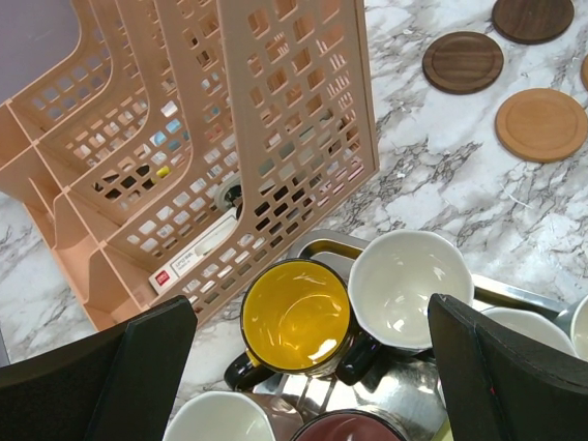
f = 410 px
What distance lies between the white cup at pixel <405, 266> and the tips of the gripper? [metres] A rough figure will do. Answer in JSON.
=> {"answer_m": 0.16}
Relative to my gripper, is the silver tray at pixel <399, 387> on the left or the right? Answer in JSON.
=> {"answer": "right"}
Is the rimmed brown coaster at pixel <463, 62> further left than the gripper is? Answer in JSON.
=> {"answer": false}
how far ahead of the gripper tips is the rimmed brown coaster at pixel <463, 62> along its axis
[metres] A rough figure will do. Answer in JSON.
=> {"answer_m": 0.38}
